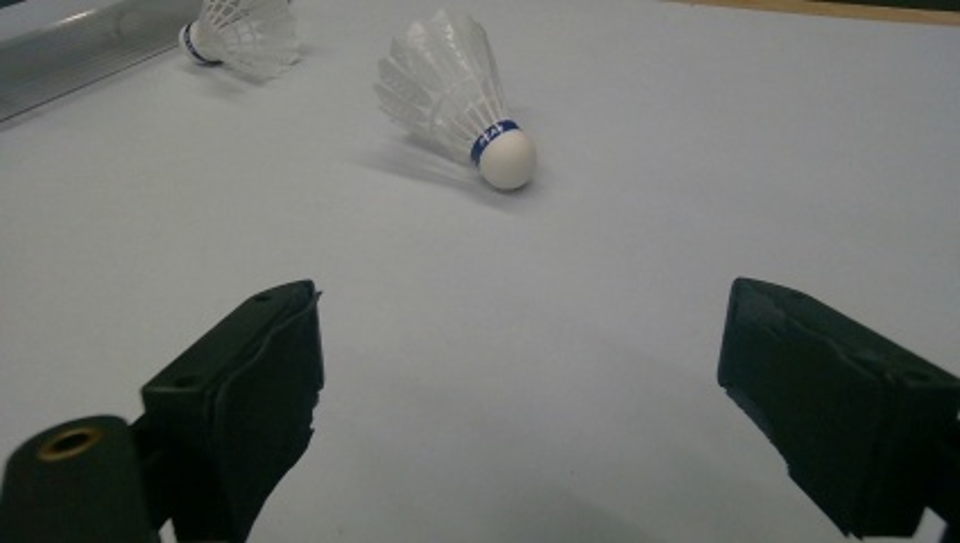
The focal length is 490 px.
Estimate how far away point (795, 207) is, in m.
0.202
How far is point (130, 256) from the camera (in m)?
0.204
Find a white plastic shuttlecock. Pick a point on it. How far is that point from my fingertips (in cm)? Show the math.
Where the fingertips would meet: at (518, 300), depth ≈ 11.2 cm
White plastic shuttlecock: at (438, 87), depth ≈ 21.5 cm
Forward = object depth - fingertip depth = 21.5 - 11.2 = 10.3 cm
Right of the fingertips ≈ -2.7 cm
Down from the fingertips ≈ -8.7 cm
Straight-line distance = sqrt(forward^2 + right^2 + down^2) = sqrt(10.3^2 + (-2.7)^2 + (-8.7)^2) = 13.8 cm
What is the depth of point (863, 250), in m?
0.183
